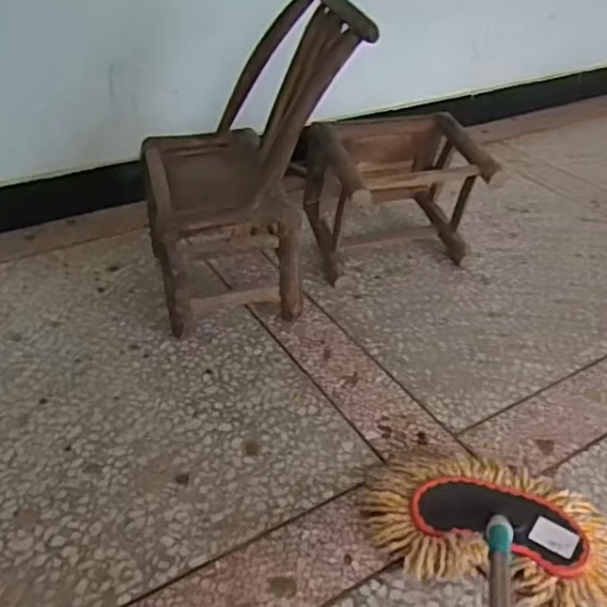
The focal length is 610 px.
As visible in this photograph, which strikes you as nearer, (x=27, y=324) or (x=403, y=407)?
(x=403, y=407)

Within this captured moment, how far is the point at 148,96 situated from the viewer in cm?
181.4

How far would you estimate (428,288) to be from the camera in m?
1.51

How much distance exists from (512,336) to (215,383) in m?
0.65

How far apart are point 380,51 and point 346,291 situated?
113.6 cm

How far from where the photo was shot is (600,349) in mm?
1330

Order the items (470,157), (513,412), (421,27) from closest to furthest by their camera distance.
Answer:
1. (513,412)
2. (470,157)
3. (421,27)

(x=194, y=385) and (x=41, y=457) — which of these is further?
(x=194, y=385)

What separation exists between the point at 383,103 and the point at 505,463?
5.527 feet

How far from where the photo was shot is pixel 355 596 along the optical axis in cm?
85.8

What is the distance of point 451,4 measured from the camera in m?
2.19

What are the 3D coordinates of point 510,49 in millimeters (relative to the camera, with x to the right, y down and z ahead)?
(840, -1030, 2470)

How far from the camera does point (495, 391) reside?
3.952 ft

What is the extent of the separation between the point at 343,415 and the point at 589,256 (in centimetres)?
94.4

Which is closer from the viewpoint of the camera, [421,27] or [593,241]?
[593,241]

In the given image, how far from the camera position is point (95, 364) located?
4.222 ft

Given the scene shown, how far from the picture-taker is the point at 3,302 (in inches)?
59.67

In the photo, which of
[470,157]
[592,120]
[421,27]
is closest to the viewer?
[470,157]

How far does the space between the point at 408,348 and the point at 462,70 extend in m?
1.53

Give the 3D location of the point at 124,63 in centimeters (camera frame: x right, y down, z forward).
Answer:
(-50.3, -67.5, 174.3)

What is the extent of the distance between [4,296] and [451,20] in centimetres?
178.7

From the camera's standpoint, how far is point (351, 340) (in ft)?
4.37

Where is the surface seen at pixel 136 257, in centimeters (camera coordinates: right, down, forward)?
(-43.3, -11.8, 161.0)
